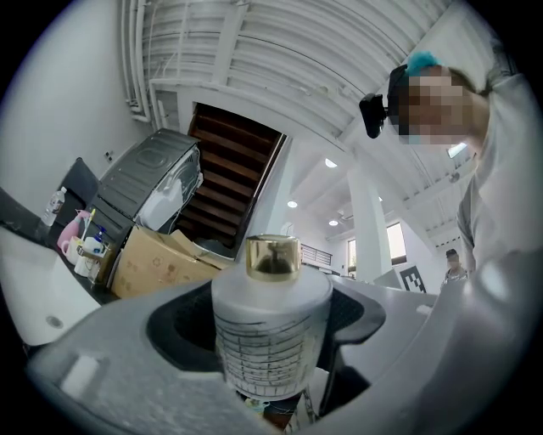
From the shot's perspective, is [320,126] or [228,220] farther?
[228,220]

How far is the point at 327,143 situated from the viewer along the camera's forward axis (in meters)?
1.361

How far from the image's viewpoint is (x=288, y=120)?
4.141ft

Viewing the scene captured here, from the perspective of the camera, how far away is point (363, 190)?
120.2 cm

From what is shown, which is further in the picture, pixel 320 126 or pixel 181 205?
pixel 320 126

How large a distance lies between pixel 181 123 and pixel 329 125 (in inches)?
84.71

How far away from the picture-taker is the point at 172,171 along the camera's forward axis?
2.668 ft

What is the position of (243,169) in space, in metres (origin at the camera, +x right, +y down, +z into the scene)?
(-0.411, -0.696, 1.848)

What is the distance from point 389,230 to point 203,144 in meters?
8.564

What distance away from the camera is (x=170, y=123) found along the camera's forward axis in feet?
5.181

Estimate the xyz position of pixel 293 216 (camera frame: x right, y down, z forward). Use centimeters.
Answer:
(122.5, 4.8, 700.5)

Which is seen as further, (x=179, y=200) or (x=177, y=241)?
(x=179, y=200)

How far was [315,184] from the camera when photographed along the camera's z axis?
5.235m

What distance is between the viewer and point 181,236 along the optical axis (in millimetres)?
836

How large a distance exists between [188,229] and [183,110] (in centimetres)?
214.7

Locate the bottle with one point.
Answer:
[271, 335]

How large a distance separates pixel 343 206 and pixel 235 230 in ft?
19.391

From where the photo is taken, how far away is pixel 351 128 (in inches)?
47.32
